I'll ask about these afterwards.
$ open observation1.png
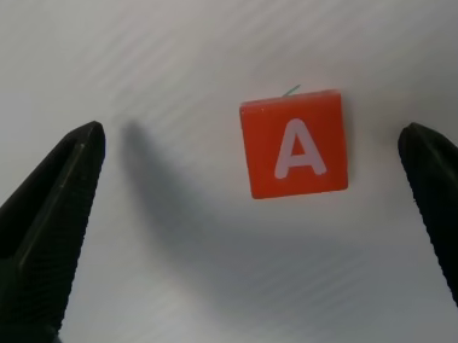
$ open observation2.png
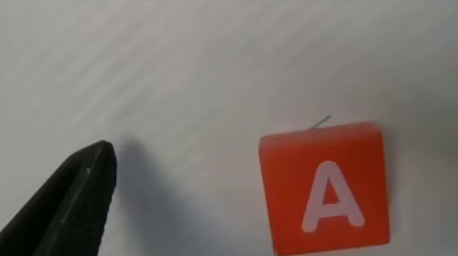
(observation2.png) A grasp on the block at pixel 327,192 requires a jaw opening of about 2.9cm.
